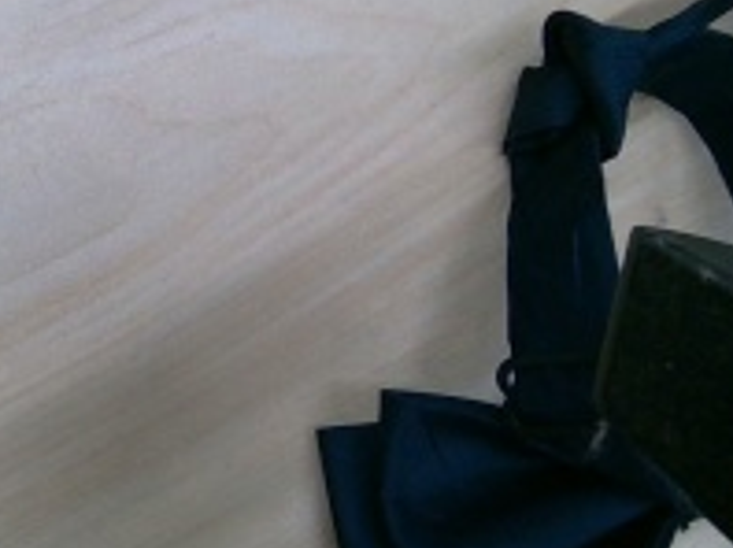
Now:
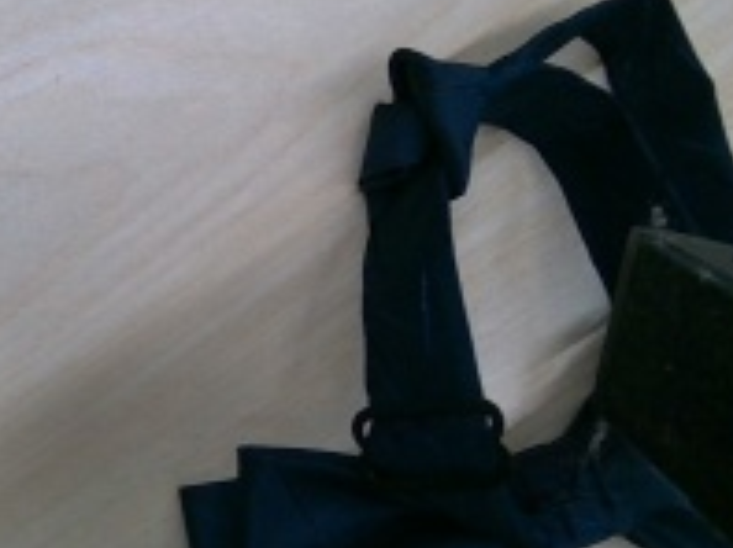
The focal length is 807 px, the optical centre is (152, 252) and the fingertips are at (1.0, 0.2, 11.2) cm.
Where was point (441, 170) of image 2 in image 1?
[594, 132]
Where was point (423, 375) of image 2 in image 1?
[572, 327]
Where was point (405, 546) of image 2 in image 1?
[545, 494]
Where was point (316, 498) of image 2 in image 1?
[455, 444]
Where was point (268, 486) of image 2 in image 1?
[408, 430]
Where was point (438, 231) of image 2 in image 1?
[590, 190]
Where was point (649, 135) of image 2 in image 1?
out of view
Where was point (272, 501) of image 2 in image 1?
[411, 445]
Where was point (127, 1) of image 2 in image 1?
out of view
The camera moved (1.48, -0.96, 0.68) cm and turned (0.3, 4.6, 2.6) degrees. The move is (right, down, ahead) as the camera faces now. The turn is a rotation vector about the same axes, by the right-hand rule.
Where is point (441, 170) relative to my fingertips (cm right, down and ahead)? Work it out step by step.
In image 1: (594, 132)
Lens distortion: small
Corrected for the turn = (594, 132) rotated by (-0.3, -4.6, -2.6) degrees = (507, 123)
Parallax in x = 507 - 441 = 66 px
Pixels from centre = 507 - 152 = 355 px
Depth = (focal length × move right - pixels from centre × move ahead) / parallax = (807 × 1.48 - 355 × 0.68) / 66 = (1194.36 - 241.4) / 66 = 952.96 / 66 = 14.4 cm
Right of the camera = (x - centre x) × depth / focal length = (441 - 152) × 14.4 / 807 = 5.2 cm
Down from the camera = (y - centre y) × depth / focal length = (170 - 252) × 14.4 / 807 = -1.5 cm
From the fingertips = (right, down, depth) - fingertips = (5.2, -1.5, 14.4) - (1.0, 0.2, 11.2) = (4.2, -1.7, 3.2) cm
Between the fingers? no
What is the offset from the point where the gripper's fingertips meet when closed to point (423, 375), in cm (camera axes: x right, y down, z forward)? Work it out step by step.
In image 1: (572, 327)
Lens distortion: small
Corrected for the turn = (572, 327) rotated by (-0.3, -4.6, -2.6) degrees = (496, 311)
Parallax in x = 496 - 423 = 73 px
Pixels from centre = 496 - 152 = 344 px
Depth = (focal length × move right - pixels from centre × move ahead) / parallax = (807 × 1.48 - 344 × 0.68) / 73 = (1194.36 - 233.92) / 73 = 960.44 / 73 = 13.2 cm
Right of the camera = (x - centre x) × depth / focal length = (423 - 152) × 13.2 / 807 = 4.4 cm
Down from the camera = (y - centre y) × depth / focal length = (375 - 252) × 13.2 / 807 = 2.0 cm
From the fingertips = (right, down, depth) - fingertips = (4.4, 2.0, 13.2) - (1.0, 0.2, 11.2) = (3.4, 1.8, 2.0) cm
Between the fingers? no
